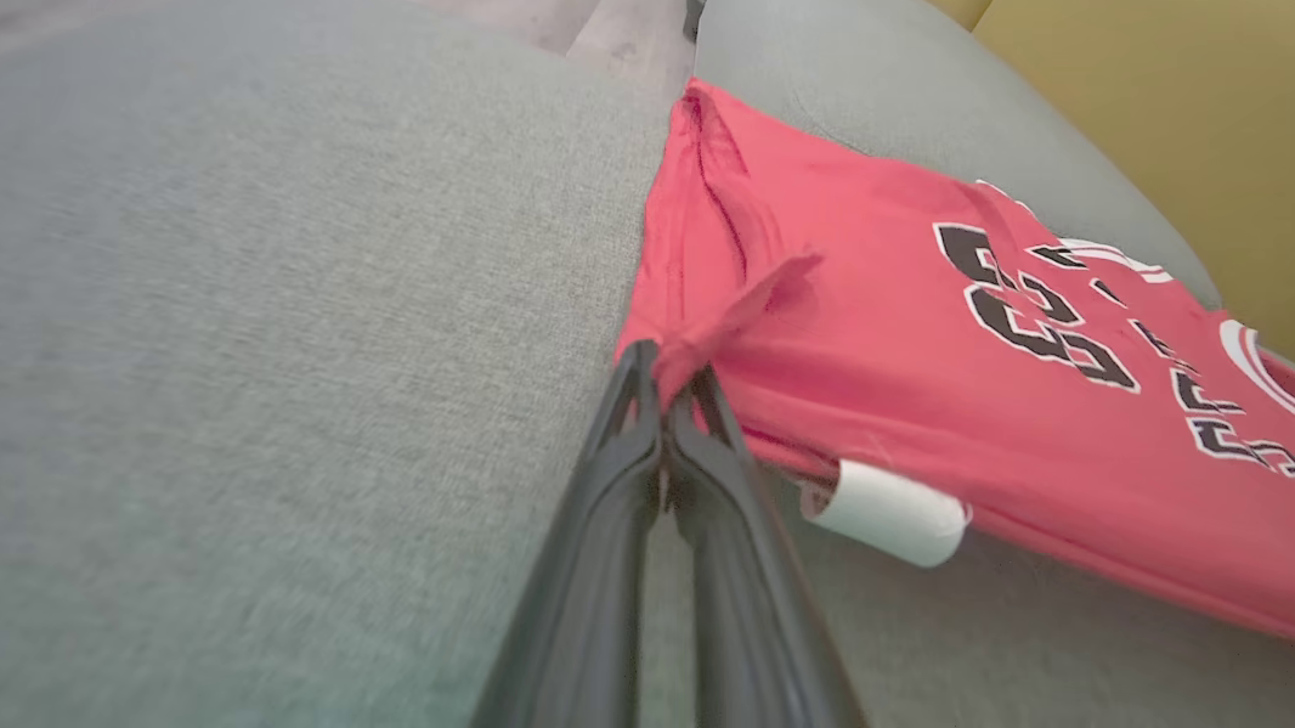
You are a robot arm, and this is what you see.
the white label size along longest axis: 27 millimeters.
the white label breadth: 15 millimeters.
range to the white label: 112 millimeters.
